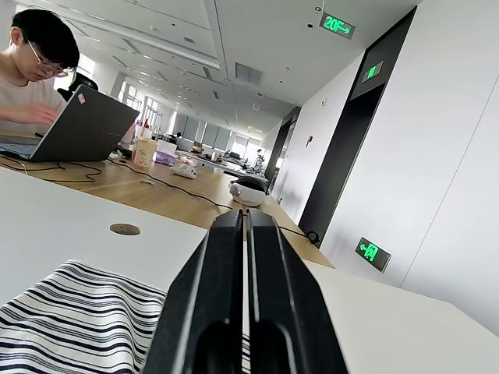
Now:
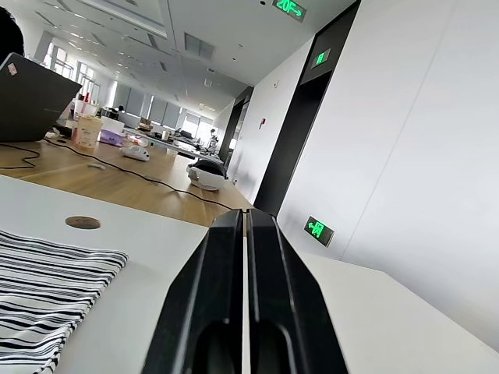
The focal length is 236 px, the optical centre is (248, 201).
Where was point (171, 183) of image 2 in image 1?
[214, 198]
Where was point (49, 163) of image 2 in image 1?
[108, 178]
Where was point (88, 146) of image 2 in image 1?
[144, 165]
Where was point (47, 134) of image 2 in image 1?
[111, 155]
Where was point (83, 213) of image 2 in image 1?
[126, 221]
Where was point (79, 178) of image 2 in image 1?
[130, 192]
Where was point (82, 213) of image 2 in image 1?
[125, 221]
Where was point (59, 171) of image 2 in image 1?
[115, 185]
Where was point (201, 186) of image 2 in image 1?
[242, 201]
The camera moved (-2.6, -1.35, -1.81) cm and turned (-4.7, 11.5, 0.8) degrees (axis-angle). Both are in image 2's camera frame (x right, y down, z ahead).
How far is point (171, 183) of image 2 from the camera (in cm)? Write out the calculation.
In image 1: (214, 198)
Lens distortion: small
Corrected for the turn = (214, 198) rotated by (4.7, -11.5, -0.8) degrees = (163, 179)
Disparity in x = 163 - 171 = -8 px, too small to triangulate
Depth ≈ 86.0 cm
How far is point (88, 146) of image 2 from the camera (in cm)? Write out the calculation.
In image 1: (144, 165)
Lens distortion: small
Corrected for the turn = (144, 165) rotated by (4.7, -11.5, -0.8) degrees = (78, 141)
Disparity in x = 78 - 88 = -10 px
Pixels from centre = 78 - 248 = -170 px
Depth = (focal length · move right - pixels from centre · move ahead) / disparity = (236 · (-2.6) - (-170) · (-1.81)) / (-10) = (-613.6 - 307.7) / (-10) = -921.3 / (-10) = 92.1 cm
